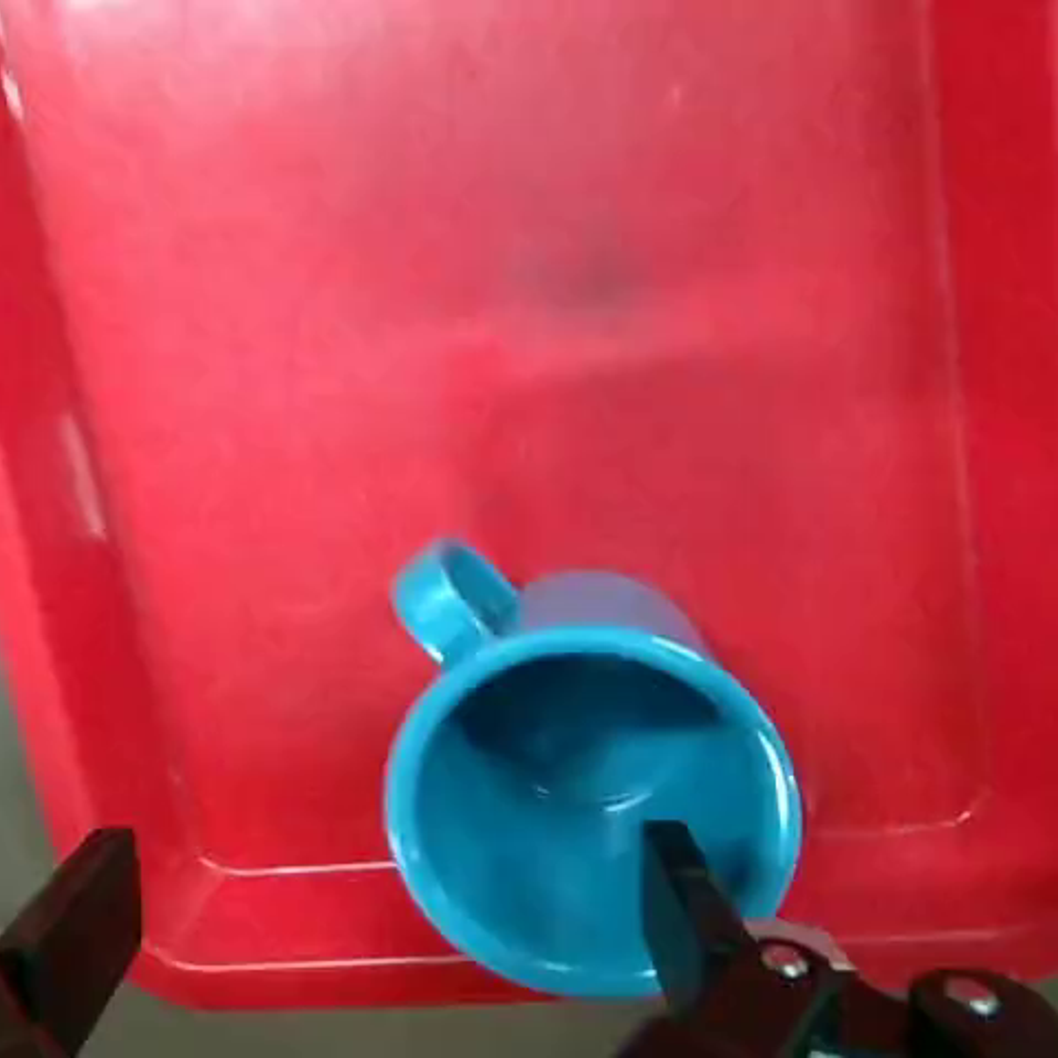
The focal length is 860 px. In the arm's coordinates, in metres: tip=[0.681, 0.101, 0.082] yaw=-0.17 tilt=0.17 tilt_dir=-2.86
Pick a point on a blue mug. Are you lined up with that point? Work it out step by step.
Blue mug: pixel (580, 717)
Spot straight below the gripper: (404, 812)
Offset right in the image: about 0.033 m
Offset up in the image: about -0.005 m (measured in the arm's xy plane; from this camera angle, the point appears above the landing spot)
Image right, in the arm's axes = (cos(yaw), sin(yaw)) = (cos(-0.17), sin(-0.17)) = (0.986, -0.169)
Image up, in the arm's axes = (-sin(yaw), cos(yaw)) = (0.169, 0.986)
Move = offset right * image right + offset up * image up = 0.033 * (0.986, -0.169) + (-0.005) * (0.169, 0.986) = (0.032, -0.011) m
Goal = tip + move = (0.681, 0.101) + (0.032, -0.011) = (0.713, 0.090) m
Distance to move = sqrt(0.032^2 + (-0.011)^2) = 0.034 m
Lined up (within 0.02 m)? 0.034 >= 0.02, so no
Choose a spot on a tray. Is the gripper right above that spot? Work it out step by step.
Tray: pixel (737, 303)
Spot straight below the gripper: (404, 812)
Offset right in the image: about 0.068 m
Offset up in the image: about 0.097 m
Image right, in the arm's axes = (cos(yaw), sin(yaw)) = (cos(-0.17), sin(-0.17)) = (0.986, -0.169)
Image up, in the arm's axes = (-sin(yaw), cos(yaw)) = (0.169, 0.986)
Move = offset right * image right + offset up * image up = 0.068 * (0.986, -0.169) + 0.097 * (0.169, 0.986) = (0.083, 0.084) m
Goal = tip + move = (0.681, 0.101) + (0.083, 0.084) = (0.764, 0.185) m
Distance to move = sqrt(0.083^2 + 0.084^2) = 0.118 m
Lined up (within 0.02 m)? 0.118 >= 0.02, so no
